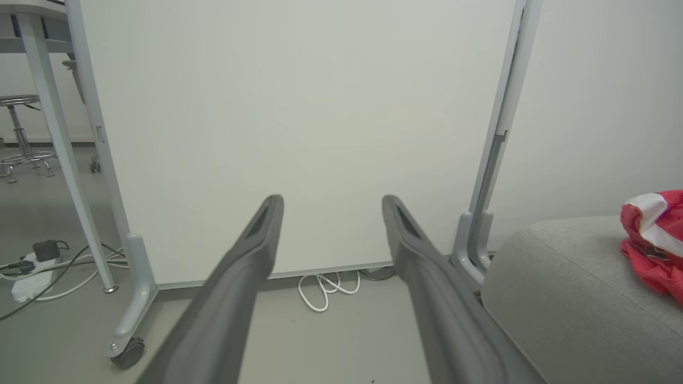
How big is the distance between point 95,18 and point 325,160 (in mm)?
552

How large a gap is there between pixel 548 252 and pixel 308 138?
1.863 feet

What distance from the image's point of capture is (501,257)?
60.0 centimetres

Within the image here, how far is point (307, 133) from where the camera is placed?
644 millimetres

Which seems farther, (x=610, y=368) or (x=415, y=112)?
(x=415, y=112)

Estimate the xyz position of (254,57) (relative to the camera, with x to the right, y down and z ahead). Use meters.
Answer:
(-0.190, -0.277, 0.561)

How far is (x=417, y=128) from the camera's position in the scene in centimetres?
69.9

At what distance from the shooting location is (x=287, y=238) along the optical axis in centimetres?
73.9

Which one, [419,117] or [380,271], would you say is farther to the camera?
[380,271]

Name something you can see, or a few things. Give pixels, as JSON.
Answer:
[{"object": "power strip", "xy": [32, 272]}]

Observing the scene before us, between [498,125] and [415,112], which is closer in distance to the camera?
[415,112]

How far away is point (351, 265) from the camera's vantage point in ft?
2.71

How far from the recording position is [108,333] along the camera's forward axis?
647 mm

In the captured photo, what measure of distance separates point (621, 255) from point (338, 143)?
599 millimetres

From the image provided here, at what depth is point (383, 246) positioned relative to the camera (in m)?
0.82

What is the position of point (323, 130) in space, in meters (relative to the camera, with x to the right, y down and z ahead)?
(-0.045, -0.133, 0.651)

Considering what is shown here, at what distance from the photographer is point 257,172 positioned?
656 mm

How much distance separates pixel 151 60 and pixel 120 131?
0.17 metres
